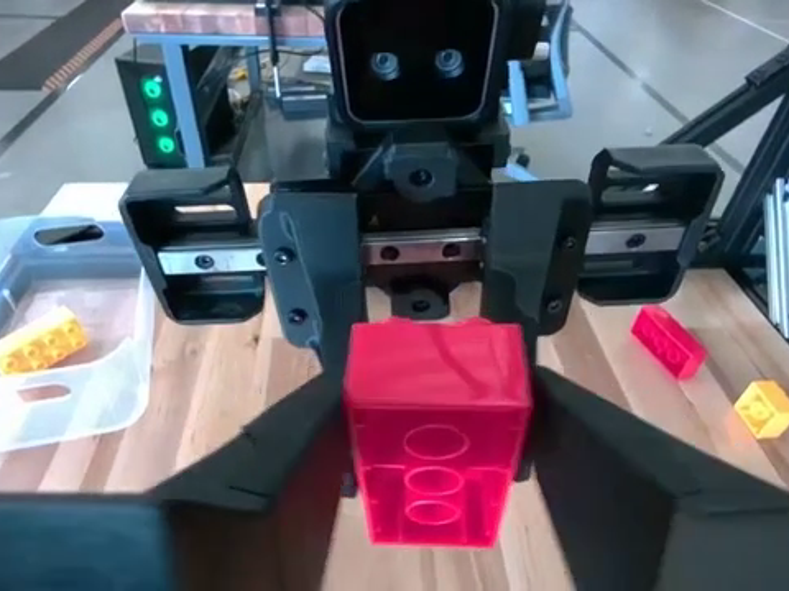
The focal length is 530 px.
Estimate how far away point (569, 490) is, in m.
0.086
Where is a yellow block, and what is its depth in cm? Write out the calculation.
Position in the image: (766, 411)
Edge pixels: (747, 424), (785, 393)
Size in the image = √((785 − 747)² + (424 − 393)²) = 49 px
Physical size ≈ 3.7 cm
Depth = focal length × physical size ÷ size in the image = 530 × 3.7 ÷ 49 = 40.0 cm
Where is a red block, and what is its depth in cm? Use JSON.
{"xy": [438, 391], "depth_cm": 9.3}
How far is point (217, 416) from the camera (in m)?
0.412
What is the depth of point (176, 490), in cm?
5.9
